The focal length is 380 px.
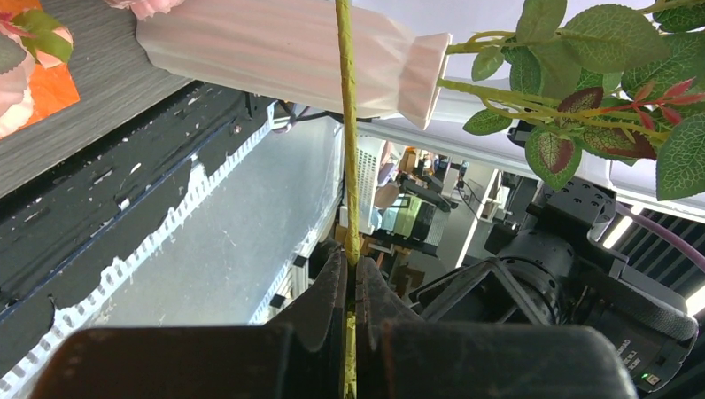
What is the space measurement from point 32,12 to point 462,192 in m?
1.029

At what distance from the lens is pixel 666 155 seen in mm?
176

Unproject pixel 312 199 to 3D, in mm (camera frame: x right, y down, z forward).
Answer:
(-93, -1, 881)

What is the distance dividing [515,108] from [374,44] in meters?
0.104

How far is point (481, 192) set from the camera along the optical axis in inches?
41.82

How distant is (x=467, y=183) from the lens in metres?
1.111

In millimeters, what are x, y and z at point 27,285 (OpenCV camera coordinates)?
(-234, 62, 273)

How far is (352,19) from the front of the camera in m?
0.265

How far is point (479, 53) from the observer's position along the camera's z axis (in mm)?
265

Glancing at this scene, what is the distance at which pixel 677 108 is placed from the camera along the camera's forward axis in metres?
0.191

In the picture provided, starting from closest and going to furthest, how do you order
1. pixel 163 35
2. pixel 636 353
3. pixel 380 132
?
pixel 636 353 → pixel 163 35 → pixel 380 132

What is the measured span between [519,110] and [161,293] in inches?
15.94

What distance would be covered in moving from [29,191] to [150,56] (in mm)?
137

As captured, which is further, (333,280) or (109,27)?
(109,27)

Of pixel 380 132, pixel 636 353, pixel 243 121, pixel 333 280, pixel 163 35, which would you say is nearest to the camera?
pixel 333 280

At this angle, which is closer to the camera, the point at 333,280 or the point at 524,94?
the point at 333,280

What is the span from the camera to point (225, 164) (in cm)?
48.2

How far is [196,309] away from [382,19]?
43.0 cm

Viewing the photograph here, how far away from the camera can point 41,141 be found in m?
0.257

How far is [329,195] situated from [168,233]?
0.612 meters

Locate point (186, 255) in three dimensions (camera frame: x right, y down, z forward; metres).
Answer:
(-0.198, 0.067, 0.454)

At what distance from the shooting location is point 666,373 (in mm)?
223

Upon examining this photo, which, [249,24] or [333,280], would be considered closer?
[333,280]
